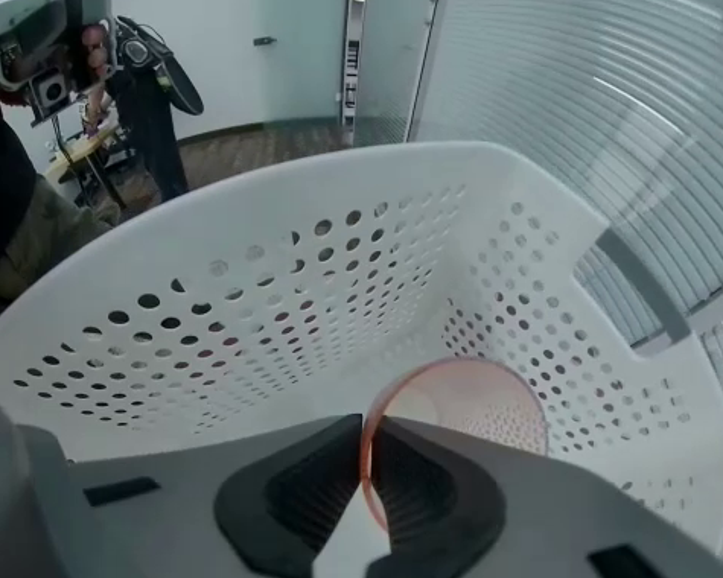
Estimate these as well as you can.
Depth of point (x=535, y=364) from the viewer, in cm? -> 15.5
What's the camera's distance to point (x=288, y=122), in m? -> 2.594
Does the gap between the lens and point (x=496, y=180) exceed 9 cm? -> Yes.
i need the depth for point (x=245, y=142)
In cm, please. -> 239.2
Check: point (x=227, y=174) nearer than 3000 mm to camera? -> Yes.
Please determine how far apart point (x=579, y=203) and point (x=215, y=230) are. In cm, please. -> 19.5
